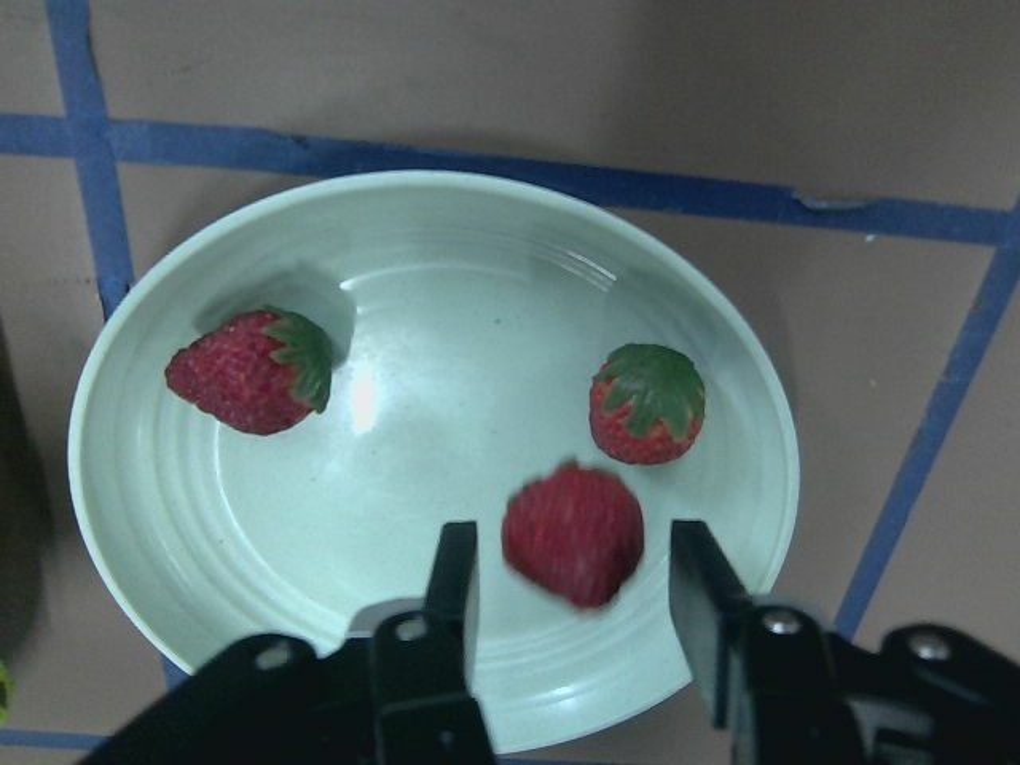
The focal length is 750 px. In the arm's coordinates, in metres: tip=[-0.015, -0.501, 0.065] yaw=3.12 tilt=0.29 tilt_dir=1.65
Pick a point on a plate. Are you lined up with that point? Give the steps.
Plate: at (472, 298)
Where the gripper would land: (575, 544)
Offset right in the picture ~ -0.023 m
Offset up in the picture ~ 0.037 m
Picture right, in the arm's axes = (cos(yaw), sin(yaw)) = (cos(3.12), sin(3.12)) = (-1.000, 0.022)
Picture up, in the arm's axes = (-sin(yaw), cos(yaw)) = (-0.022, -1.000)
Move = offset right * picture right + offset up * picture up = -0.023 * (-1.000, 0.022) + 0.037 * (-0.022, -1.000) = (0.022, -0.038) m
New position = tip + move = (-0.015, -0.501) + (0.022, -0.038) = (0.007, -0.539) m
Length of the move = sqrt(0.022**2 + (-0.038)**2) = 0.044 m
Lined up (within 0.02 m)? 0.044 >= 0.02, so no
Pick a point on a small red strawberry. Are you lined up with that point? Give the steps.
Small red strawberry: at (257, 373)
Where the gripper would land: (575, 544)
Offset right in the picture ~ -0.073 m
Offset up in the picture ~ 0.029 m
Picture right, in the arm's axes = (cos(yaw), sin(yaw)) = (cos(3.12), sin(3.12)) = (-1.000, 0.022)
Picture up, in the arm's axes = (-sin(yaw), cos(yaw)) = (-0.022, -1.000)
Move = offset right * picture right + offset up * picture up = -0.073 * (-1.000, 0.022) + 0.029 * (-0.022, -1.000) = (0.072, -0.031) m
New position = tip + move = (-0.015, -0.501) + (0.072, -0.031) = (0.057, -0.532) m
Length of the move = sqrt(0.072**2 + (-0.031)**2) = 0.078 m
Lined up (within 0.02 m)? 0.078 >= 0.02, so no
